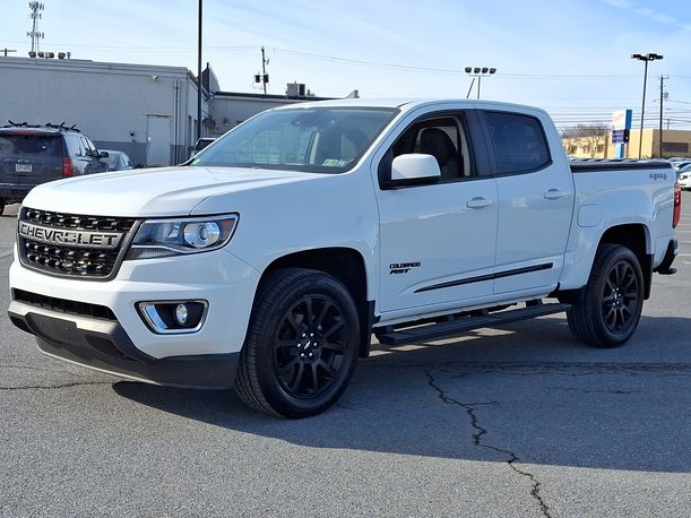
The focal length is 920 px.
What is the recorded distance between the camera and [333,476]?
4.56m

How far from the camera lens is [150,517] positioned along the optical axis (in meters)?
3.98

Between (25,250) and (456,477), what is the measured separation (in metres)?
2.90

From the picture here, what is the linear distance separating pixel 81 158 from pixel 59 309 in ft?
44.5

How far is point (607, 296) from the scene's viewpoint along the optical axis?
25.8 feet

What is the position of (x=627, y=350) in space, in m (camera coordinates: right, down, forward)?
(2.44, 0.79, 7.95)

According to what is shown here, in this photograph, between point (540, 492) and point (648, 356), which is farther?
point (648, 356)

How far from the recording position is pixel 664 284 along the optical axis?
40.0ft

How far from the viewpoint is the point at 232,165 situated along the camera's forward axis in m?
6.41

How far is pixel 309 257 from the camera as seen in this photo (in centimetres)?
564

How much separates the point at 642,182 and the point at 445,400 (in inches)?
128

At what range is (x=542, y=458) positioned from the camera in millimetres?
4951

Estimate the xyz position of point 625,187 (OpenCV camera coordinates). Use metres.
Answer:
(2.42, -0.62, 7.94)

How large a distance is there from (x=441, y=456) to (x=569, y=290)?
3.08 meters

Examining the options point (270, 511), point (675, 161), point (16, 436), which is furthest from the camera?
point (675, 161)

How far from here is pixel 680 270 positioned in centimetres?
1369

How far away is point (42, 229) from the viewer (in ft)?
17.5

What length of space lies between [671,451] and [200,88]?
3494 cm

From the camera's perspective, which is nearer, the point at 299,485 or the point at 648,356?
the point at 299,485

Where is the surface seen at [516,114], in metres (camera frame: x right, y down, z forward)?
(1.36, -1.15, 7.30)

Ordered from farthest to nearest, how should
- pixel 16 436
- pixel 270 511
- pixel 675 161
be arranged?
pixel 675 161
pixel 16 436
pixel 270 511

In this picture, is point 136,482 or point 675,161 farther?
point 675,161

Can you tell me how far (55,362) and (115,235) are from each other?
2.11 m
